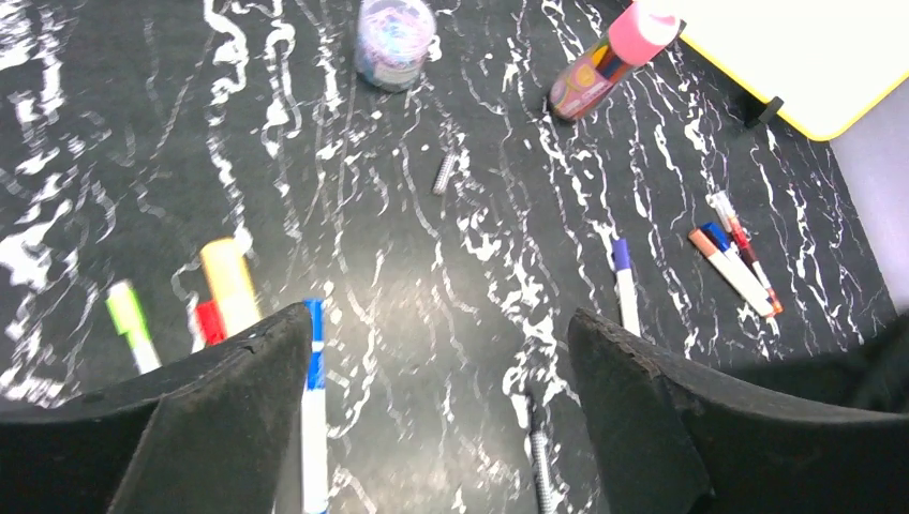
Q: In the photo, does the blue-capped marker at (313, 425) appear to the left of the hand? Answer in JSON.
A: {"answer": true}
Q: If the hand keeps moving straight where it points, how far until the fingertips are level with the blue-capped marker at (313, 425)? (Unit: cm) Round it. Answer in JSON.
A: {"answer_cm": 3}
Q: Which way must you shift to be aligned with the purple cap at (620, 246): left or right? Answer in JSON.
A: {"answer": "right"}
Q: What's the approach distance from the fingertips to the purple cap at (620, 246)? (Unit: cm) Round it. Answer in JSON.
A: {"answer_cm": 20}
